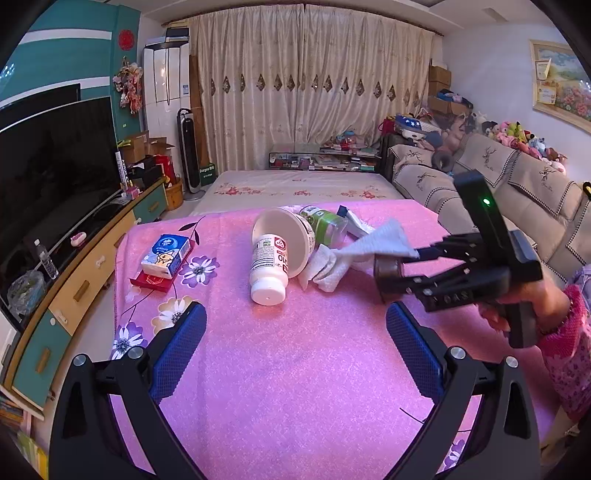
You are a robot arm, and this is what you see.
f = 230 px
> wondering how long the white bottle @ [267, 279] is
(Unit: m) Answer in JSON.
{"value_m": 0.088}
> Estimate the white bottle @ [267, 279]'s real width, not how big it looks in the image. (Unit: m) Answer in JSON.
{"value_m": 0.043}
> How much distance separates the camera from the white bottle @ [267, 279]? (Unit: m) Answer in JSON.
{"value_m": 0.247}
